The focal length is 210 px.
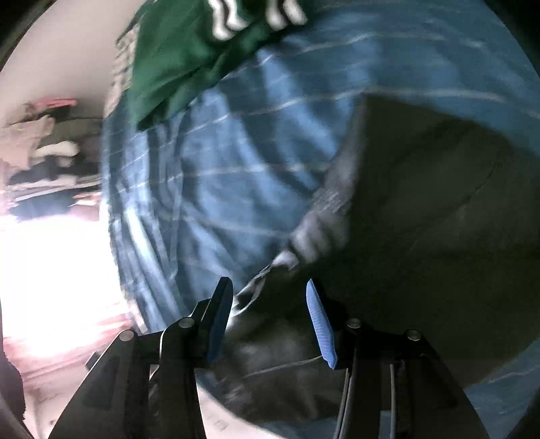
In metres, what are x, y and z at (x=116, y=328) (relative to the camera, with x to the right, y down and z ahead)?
(-1.493, 0.990, 1.416)

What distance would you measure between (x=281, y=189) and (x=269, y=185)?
1.4cm

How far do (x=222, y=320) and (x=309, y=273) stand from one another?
4.34 inches

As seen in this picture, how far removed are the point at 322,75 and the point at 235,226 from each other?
0.186 metres

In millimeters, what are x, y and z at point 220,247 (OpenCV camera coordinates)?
(-63, 26, 256)

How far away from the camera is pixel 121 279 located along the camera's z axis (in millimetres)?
608

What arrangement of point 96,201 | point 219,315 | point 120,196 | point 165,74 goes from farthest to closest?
point 96,201 > point 120,196 > point 165,74 > point 219,315

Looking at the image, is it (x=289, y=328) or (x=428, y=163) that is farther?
(x=289, y=328)

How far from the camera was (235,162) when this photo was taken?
0.721 ft

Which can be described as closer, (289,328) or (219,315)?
(219,315)

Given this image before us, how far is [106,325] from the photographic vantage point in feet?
4.443

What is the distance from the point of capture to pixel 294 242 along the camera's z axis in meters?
0.192

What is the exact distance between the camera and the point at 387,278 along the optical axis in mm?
150

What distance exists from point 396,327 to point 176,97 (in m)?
0.378

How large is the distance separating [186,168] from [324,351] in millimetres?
280

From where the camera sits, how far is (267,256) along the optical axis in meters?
0.216

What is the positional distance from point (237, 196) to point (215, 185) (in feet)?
0.124

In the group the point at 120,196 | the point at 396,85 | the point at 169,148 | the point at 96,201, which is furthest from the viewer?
the point at 96,201

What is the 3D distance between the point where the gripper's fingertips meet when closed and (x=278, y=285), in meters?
0.073

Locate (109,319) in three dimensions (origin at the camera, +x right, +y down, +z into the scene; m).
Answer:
(-1.562, 0.906, 1.411)

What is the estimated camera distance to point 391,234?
0.481 feet

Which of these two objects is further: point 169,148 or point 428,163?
point 169,148

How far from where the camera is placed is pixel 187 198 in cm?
28.0

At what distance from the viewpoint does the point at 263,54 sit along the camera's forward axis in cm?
17.0

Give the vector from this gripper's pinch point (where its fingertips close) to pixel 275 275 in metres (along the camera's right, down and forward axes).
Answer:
(0.005, 0.011, 0.070)

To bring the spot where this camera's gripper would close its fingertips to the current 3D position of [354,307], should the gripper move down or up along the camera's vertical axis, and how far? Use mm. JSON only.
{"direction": "down", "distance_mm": 37}

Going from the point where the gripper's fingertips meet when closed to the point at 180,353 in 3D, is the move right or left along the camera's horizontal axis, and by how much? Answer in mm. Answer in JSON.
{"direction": "left", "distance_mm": 32}
